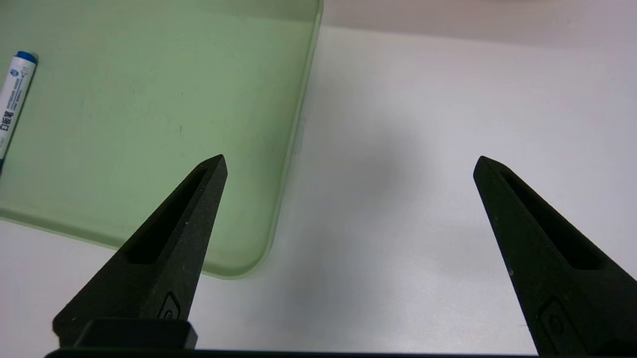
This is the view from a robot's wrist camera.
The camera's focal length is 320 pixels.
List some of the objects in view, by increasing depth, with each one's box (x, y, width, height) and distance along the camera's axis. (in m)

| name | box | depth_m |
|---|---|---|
| green tray | [0, 0, 322, 278] | 0.304 |
| white marker pen | [0, 51, 37, 118] | 0.310 |

